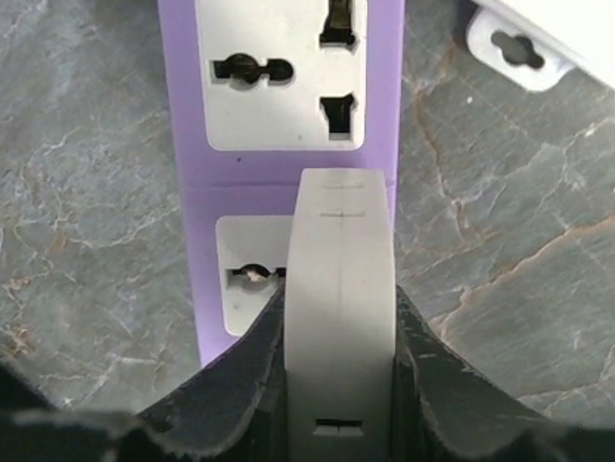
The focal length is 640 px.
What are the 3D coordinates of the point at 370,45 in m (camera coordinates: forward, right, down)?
(0.126, 0.013, -0.037)

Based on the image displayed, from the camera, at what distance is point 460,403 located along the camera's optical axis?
79 millimetres

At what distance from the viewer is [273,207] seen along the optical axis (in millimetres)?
143

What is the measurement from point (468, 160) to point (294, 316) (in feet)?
0.30

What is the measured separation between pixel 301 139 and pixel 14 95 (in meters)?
0.08

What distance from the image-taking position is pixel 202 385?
0.09m

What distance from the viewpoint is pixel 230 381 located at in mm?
89

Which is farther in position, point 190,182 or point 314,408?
point 190,182

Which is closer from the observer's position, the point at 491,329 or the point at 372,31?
the point at 372,31

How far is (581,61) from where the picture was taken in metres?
0.13

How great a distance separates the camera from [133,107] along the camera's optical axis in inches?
6.57

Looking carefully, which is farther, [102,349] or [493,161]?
[102,349]

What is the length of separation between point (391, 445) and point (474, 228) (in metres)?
0.09

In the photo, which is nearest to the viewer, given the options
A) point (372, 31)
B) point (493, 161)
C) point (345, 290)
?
point (345, 290)

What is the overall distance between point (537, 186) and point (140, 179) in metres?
0.11

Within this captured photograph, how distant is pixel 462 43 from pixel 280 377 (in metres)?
0.10

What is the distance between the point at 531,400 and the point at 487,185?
0.08m

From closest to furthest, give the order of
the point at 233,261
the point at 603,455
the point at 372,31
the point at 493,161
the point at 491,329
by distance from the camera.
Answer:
the point at 603,455 → the point at 372,31 → the point at 233,261 → the point at 493,161 → the point at 491,329

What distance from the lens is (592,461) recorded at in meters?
0.04

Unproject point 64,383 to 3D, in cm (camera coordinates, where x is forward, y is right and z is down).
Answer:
(21.1, -7.8, 4.9)

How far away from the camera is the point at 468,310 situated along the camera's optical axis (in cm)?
19.3

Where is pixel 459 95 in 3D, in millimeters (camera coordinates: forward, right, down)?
(162, 39, -35)

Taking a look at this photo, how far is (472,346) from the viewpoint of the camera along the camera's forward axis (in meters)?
0.20
